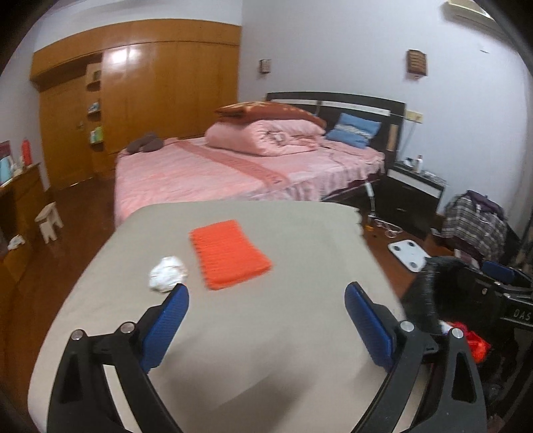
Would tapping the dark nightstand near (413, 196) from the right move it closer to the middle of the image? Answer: yes
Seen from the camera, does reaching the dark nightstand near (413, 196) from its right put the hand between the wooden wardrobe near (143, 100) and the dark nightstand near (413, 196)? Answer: no
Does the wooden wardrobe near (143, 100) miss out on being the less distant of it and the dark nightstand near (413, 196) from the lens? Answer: yes
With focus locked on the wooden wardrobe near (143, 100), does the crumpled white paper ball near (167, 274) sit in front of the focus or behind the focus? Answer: in front of the focus
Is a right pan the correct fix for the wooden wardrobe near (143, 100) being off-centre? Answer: no
